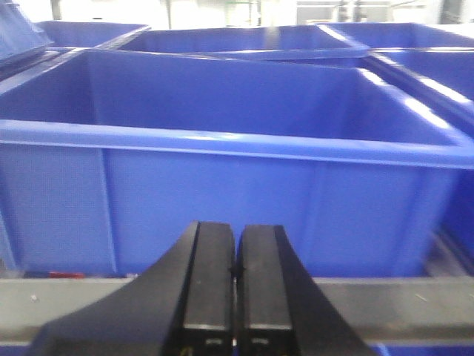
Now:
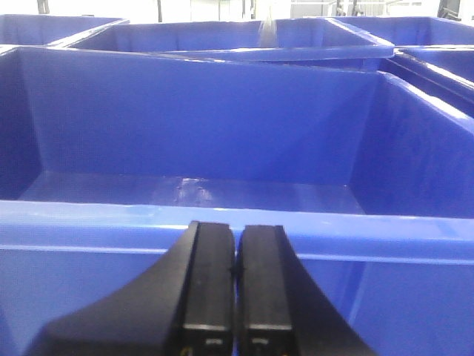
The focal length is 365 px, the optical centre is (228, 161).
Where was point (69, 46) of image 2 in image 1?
[117, 48]
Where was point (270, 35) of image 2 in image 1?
[273, 39]
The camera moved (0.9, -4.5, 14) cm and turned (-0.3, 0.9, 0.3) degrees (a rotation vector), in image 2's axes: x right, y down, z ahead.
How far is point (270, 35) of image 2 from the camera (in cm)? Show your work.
In image 1: (273, 39)
Lens distortion: small
Without the rotation = (273, 39) rotated by (0.3, -0.9, -0.3) degrees = (267, 37)
Shift in x = 267 - 270 = -3 px, too small to triangulate
Estimated depth ≈ 72.7 cm
